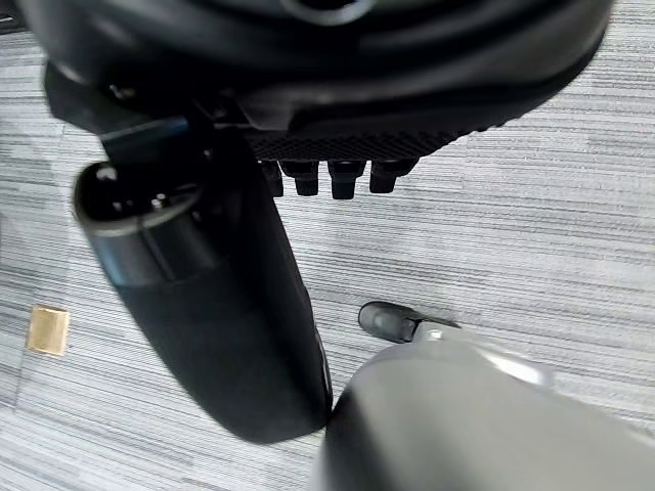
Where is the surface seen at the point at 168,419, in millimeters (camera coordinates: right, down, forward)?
(-332, 346, 652)

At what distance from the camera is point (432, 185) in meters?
0.586

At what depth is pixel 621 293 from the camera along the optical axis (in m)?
0.514

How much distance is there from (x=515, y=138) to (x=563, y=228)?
7.13 inches

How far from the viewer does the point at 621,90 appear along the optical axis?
53.5cm

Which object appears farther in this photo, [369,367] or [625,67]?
[625,67]

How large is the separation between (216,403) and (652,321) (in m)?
0.714

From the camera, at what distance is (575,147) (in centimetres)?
54.3

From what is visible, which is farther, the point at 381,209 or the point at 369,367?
the point at 381,209

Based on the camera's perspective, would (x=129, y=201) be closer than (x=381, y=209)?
Yes

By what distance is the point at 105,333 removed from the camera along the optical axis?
0.700 meters

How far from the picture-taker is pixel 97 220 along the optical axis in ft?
0.155

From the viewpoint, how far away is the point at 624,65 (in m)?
0.536

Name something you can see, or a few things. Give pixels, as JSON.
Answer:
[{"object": "small golden square tag", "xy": [49, 330]}]

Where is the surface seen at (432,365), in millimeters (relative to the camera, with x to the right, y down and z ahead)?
(49, 51, 144)

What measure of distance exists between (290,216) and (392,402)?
552 mm

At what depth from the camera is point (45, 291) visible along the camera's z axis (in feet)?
2.449

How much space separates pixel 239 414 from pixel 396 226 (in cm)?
55.5
